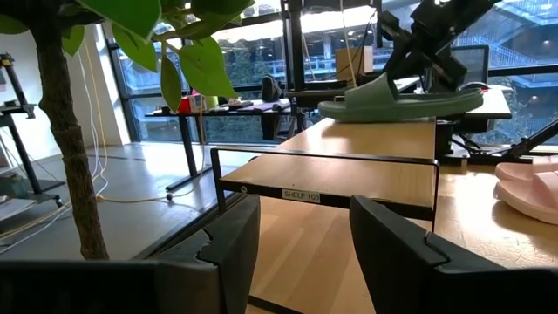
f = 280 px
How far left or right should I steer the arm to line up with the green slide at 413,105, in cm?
Right 21 centimetres.
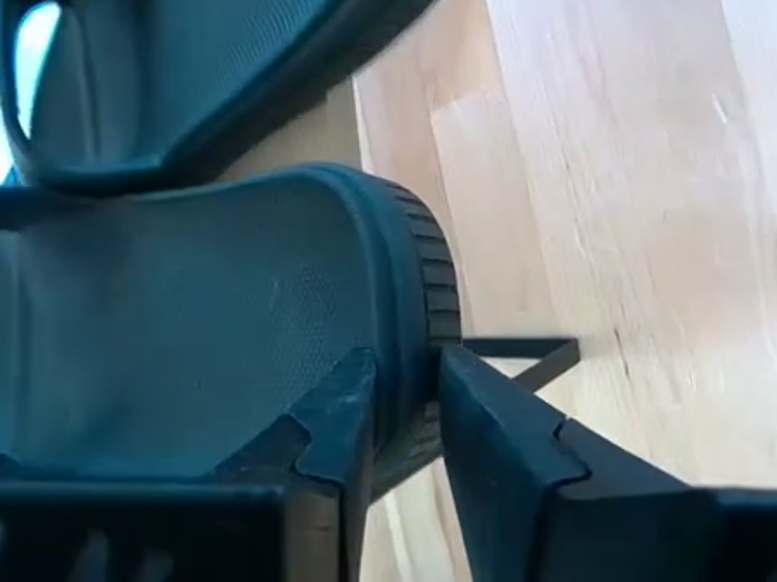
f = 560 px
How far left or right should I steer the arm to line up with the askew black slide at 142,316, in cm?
Left 8 centimetres.
